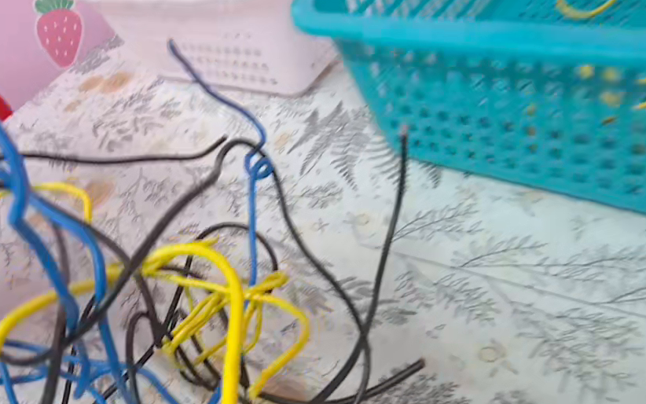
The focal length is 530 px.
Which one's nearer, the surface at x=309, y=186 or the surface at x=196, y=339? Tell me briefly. The surface at x=196, y=339.
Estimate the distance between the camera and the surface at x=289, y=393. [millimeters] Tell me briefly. Around 256mm.
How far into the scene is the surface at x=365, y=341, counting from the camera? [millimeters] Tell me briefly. Close to 269mm.
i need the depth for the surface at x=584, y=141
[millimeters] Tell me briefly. The depth is 267mm.
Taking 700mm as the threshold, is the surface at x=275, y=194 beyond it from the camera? no
